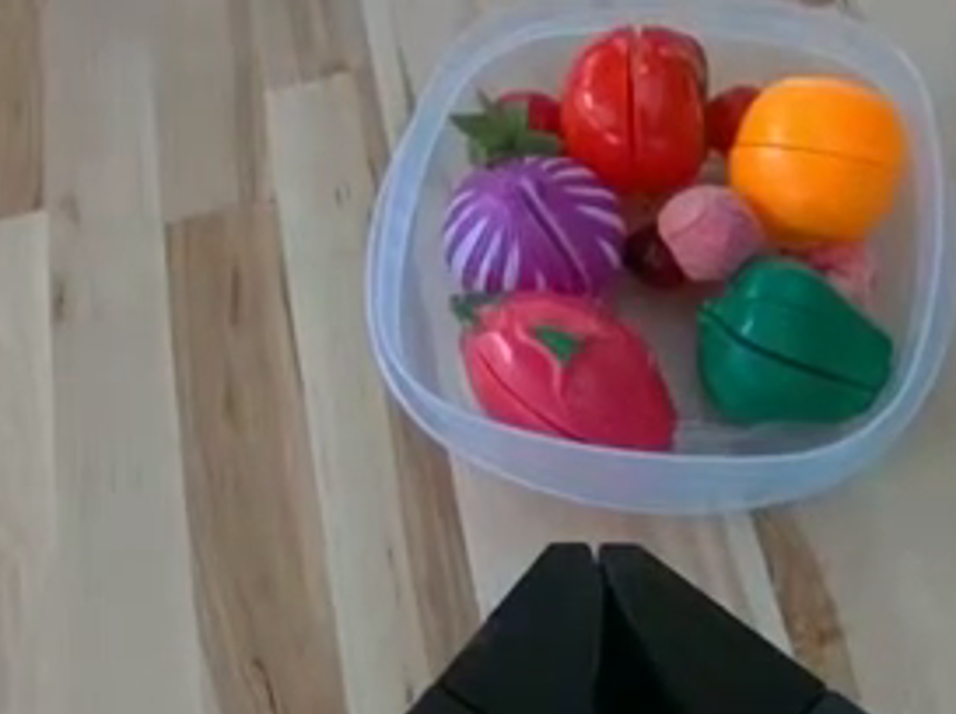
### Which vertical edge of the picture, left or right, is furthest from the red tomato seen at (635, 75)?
Left.

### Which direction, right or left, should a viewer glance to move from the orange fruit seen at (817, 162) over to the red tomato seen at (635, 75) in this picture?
Left.

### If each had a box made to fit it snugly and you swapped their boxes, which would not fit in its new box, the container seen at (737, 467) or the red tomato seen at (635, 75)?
The container.

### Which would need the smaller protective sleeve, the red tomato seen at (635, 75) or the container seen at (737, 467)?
The red tomato.

